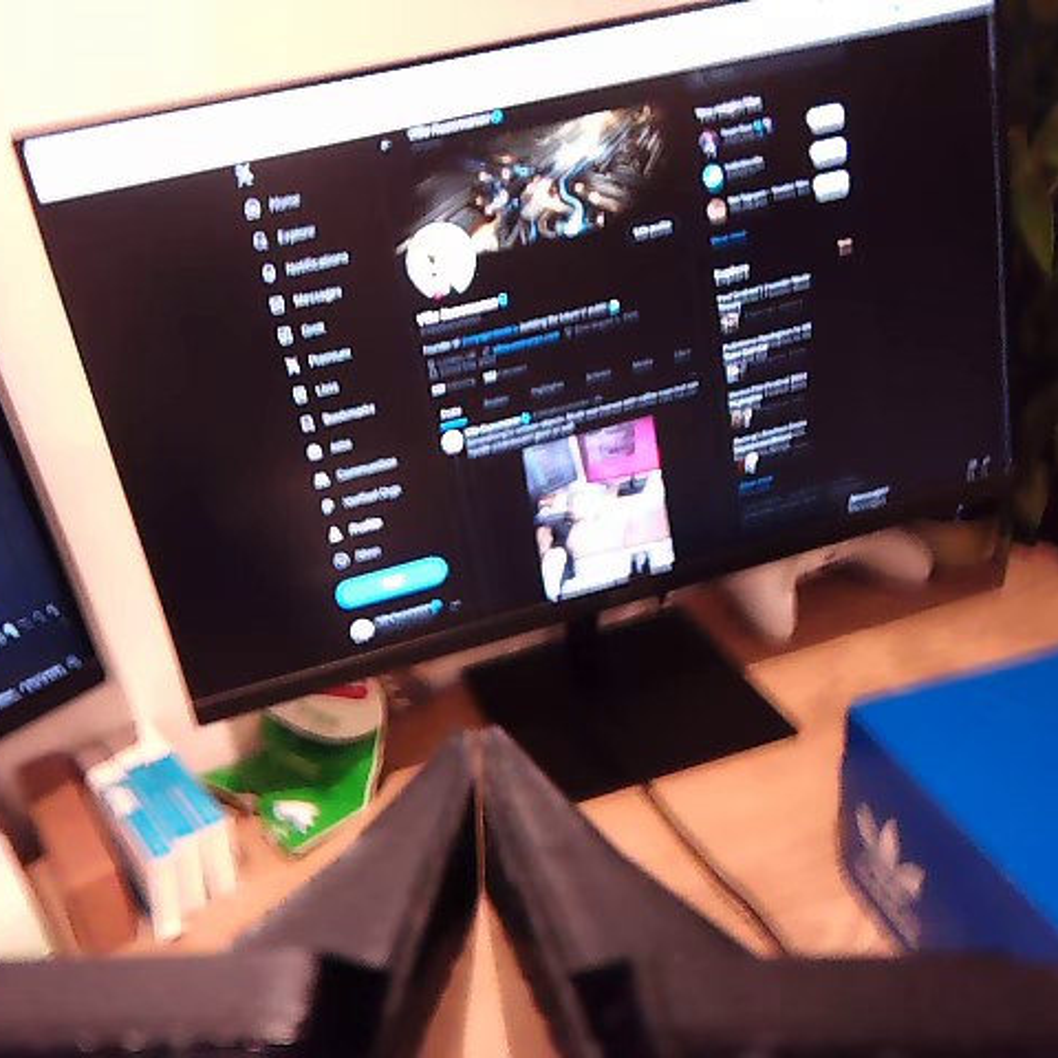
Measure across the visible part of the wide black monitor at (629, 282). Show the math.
Actual span ≈ 53.2 cm
Edges: (106, 433), (998, 177)
Span in the image = √((998 − 106)² + (433 − 177)²) = 928 px
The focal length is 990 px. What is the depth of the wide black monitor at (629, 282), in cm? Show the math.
Distance from the camera = focal length × actual span ÷ span in the image = 990 × 53.2 ÷ 928 = 56.8 cm
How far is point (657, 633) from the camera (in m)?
0.79
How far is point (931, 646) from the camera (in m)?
0.73
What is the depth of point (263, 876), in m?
0.61
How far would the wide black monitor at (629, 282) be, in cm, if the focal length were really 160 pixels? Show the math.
Distance from the camera = focal length × actual span ÷ span in the image = 160 × 53.2 ÷ 928 = 9.2 cm
